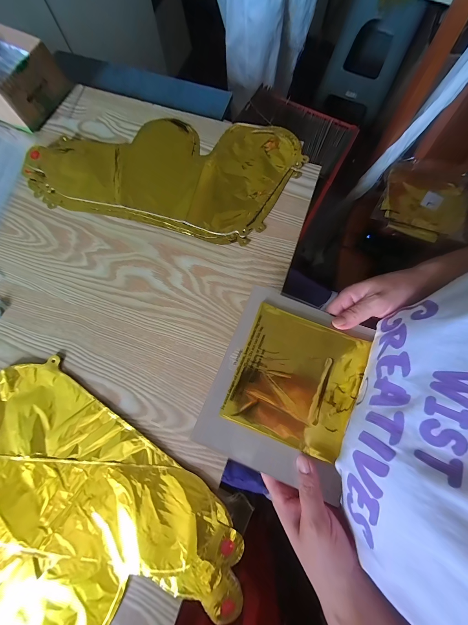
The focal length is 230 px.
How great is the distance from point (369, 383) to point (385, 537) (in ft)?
0.357

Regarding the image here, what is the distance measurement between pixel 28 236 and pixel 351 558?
0.586 metres

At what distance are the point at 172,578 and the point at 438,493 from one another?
0.981 feet

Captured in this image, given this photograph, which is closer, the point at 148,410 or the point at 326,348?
the point at 326,348

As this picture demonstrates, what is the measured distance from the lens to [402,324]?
0.718 feet

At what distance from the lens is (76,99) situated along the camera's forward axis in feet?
1.477

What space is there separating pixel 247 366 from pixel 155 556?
24.5cm

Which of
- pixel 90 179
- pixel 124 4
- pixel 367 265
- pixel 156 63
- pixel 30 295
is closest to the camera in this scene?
pixel 30 295

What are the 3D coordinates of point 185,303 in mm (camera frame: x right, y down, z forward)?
(-73, -14, 350)

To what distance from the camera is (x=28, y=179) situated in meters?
0.409

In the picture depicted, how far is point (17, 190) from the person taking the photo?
40.8 centimetres

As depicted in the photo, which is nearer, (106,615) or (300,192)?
(106,615)

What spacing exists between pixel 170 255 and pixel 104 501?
0.339 metres

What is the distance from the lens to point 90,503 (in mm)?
289

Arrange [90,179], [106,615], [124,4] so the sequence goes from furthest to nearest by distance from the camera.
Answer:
1. [124,4]
2. [90,179]
3. [106,615]

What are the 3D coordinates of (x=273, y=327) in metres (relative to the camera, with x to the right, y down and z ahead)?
(0.048, 0.018, 0.281)

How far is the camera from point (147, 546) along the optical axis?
271mm

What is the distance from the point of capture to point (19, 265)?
373mm

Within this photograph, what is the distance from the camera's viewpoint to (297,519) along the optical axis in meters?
0.224

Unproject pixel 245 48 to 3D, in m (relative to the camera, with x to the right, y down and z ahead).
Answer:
(0.042, -0.945, 0.838)

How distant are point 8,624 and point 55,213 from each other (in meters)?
0.535

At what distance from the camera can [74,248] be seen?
0.378 metres

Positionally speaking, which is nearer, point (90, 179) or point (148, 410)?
point (148, 410)
